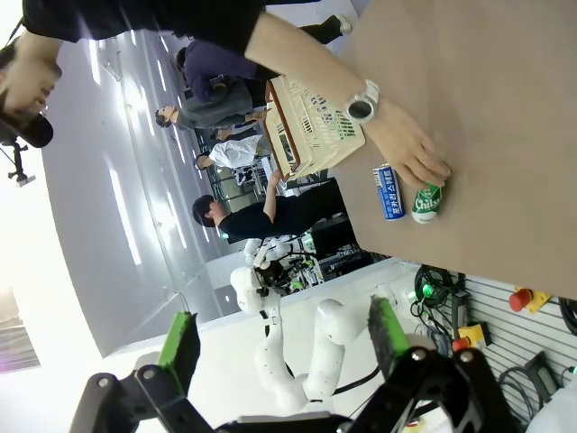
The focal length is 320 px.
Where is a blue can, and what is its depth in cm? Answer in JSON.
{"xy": [385, 178], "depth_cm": 75.5}
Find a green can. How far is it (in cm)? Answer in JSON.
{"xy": [427, 198], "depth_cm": 58.5}
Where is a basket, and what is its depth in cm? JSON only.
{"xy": [311, 134], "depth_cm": 84.6}
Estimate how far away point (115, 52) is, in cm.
377.0
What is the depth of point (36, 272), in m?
1.80
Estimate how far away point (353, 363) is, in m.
2.02
